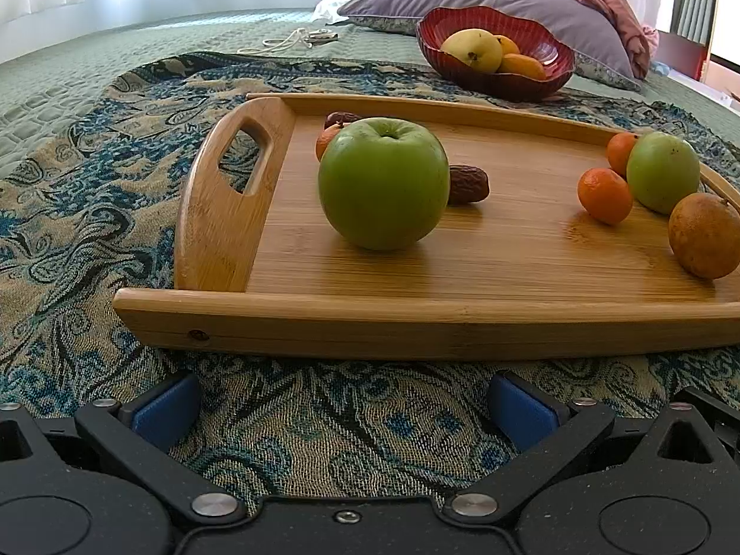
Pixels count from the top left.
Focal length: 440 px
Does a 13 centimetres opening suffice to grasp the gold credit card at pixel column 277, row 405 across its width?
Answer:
I don't see a gold credit card.
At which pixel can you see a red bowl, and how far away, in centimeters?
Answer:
column 490, row 82, 47.0 centimetres
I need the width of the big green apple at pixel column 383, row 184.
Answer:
Maybe 5.5 centimetres.
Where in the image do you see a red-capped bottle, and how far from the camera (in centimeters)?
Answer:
I don't see a red-capped bottle.
